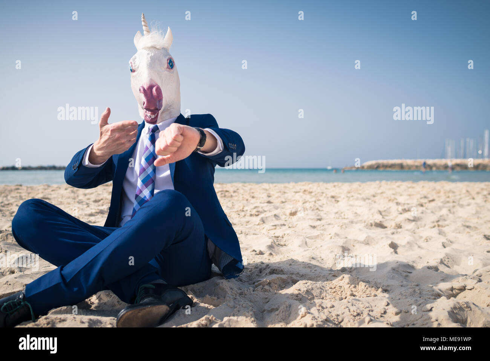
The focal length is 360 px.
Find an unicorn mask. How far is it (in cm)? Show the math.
Pixel: (155, 75)
Opposite edges: (142, 14), (160, 122)
Apparent size = √((160 - 142)² + (122 - 14)²) = 109 px
Physical size ≈ 51.3 cm
Distance = focal length · physical size / apparent size = 360 · 51.3 / 109 = 169.4 cm
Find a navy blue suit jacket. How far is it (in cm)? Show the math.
Pixel: (182, 180)
Opposite edges: (72, 161), (215, 192)
Apparent size = √((215 - 72)² + (192 - 161)²) = 146 px
Physical size ≈ 63.4 cm
Distance = focal length · physical size / apparent size = 360 · 63.4 / 146 = 156.3 cm
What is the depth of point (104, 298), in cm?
147.6
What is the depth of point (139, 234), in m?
1.201
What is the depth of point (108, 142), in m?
1.390
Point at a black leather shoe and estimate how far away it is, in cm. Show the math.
Pixel: (153, 305)
Opposite edges: (115, 322), (185, 292)
Apparent size = √((185 - 115)² + (322 - 292)²) = 76 px
Physical size ≈ 25.7 cm
Distance = focal length · physical size / apparent size = 360 · 25.7 / 76 = 121.7 cm
